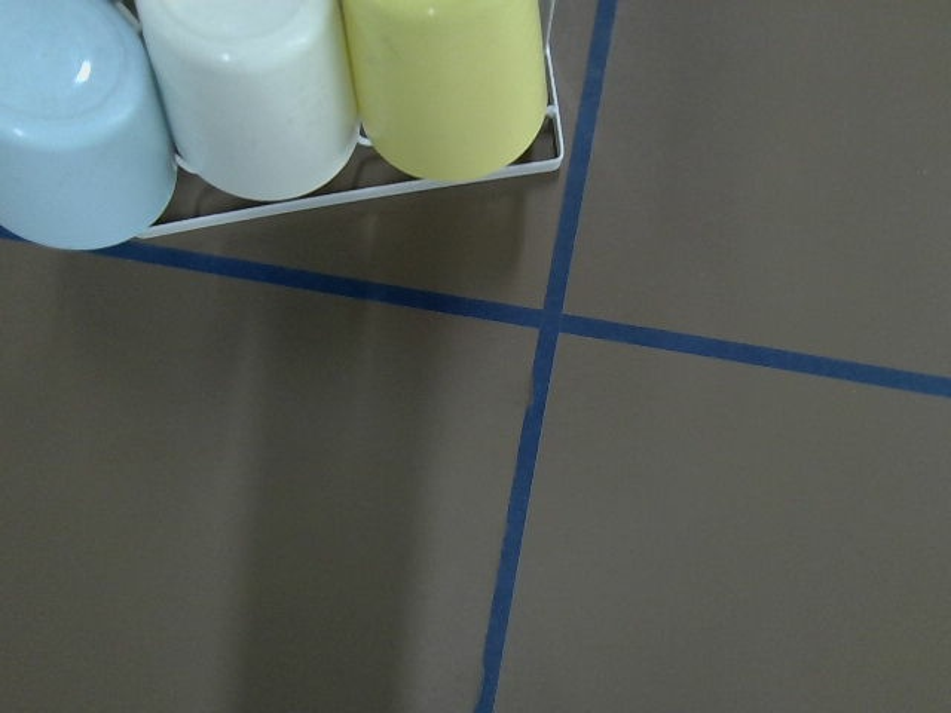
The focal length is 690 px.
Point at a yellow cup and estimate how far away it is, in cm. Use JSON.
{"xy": [445, 76], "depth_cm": 22.0}
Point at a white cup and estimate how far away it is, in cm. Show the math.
Location: (251, 91)
Opposite edges: (163, 108), (351, 77)
Apparent span = √((351 − 163)² + (108 − 77)²) = 191 px
Real span ≈ 6.3 cm
Depth = focal length × real span / apparent span = 690 × 6.3 / 191 = 22.8 cm
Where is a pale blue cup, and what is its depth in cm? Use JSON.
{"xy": [76, 135], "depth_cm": 20.5}
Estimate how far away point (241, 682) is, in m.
0.358
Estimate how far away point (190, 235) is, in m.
0.360
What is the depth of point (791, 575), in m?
0.350
